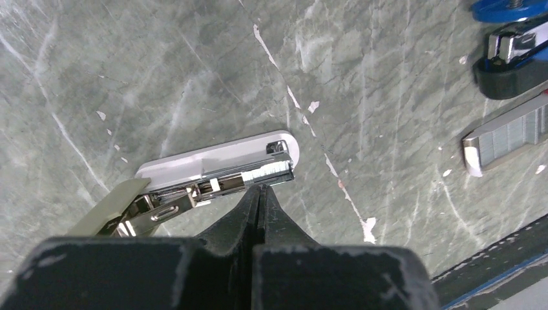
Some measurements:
Distance of the point at [523, 24] from the lens, in cm? -> About 17.3 cm
Distance of the point at [285, 61] from the lens, in cm? -> About 16.8 cm
Distance of the point at [52, 209] from the lens, in cm? -> About 17.9 cm
Distance of the point at [21, 64] from the lens, in cm? -> About 14.1 cm
